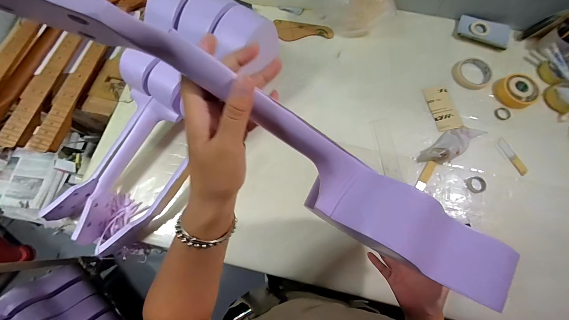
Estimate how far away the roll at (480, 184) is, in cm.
56.8
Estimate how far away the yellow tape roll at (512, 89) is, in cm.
61.5
